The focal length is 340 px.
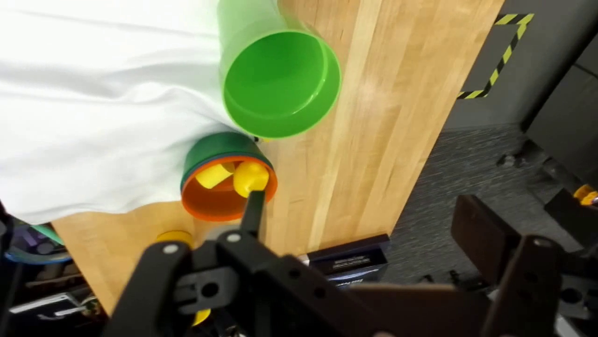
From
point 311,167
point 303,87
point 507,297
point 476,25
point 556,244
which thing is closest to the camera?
point 507,297

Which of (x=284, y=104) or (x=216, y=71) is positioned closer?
(x=284, y=104)

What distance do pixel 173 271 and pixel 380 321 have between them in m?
0.057

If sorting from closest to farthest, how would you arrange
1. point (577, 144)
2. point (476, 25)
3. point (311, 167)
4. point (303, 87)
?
1. point (303, 87)
2. point (476, 25)
3. point (311, 167)
4. point (577, 144)

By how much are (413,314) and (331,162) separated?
47.1 cm

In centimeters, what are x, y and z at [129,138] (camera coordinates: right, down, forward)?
(-19.7, -3.5, 39.8)

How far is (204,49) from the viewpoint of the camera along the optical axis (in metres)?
0.360

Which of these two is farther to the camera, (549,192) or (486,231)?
(549,192)

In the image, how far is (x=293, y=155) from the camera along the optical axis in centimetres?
51.5

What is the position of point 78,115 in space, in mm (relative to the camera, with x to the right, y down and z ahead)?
(-233, -56, 362)

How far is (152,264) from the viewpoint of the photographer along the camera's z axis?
0.098 m

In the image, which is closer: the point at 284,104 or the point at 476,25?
the point at 284,104

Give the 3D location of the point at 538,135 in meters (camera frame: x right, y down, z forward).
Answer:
(1.781, -0.250, 2.553)

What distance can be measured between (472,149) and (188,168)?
2.517 m

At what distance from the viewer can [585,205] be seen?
2.831 metres

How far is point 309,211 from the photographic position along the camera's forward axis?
2.052ft

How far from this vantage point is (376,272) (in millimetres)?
761

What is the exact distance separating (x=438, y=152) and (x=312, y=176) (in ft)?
6.738

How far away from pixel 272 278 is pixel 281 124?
21.4 cm

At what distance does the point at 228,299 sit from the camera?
0.114 m

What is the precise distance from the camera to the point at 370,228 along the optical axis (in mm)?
734

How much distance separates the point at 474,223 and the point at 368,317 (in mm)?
91

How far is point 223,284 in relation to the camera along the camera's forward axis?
11.2cm
